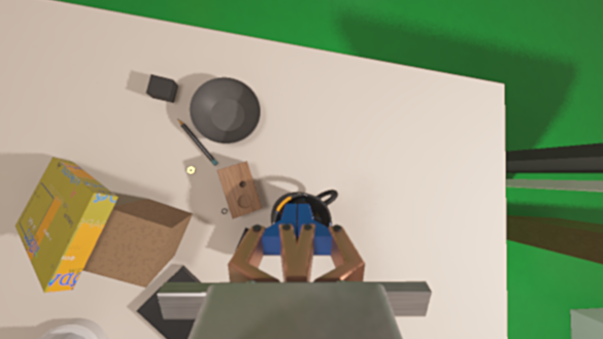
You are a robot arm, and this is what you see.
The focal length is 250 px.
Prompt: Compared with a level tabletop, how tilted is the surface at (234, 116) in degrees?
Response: 0°

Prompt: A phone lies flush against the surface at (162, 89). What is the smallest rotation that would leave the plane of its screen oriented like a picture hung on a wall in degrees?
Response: 90°

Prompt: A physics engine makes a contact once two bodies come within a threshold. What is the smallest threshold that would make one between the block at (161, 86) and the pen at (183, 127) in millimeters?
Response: 28 mm

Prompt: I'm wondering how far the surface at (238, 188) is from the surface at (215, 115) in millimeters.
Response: 142 mm

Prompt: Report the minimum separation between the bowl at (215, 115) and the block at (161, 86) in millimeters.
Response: 35 mm

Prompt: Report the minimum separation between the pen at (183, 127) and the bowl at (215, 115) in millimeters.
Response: 21 mm

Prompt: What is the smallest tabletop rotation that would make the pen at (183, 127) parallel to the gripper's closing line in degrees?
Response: 50°

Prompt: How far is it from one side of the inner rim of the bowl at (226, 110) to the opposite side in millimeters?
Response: 113 mm

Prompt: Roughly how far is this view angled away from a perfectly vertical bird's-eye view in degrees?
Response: 12°

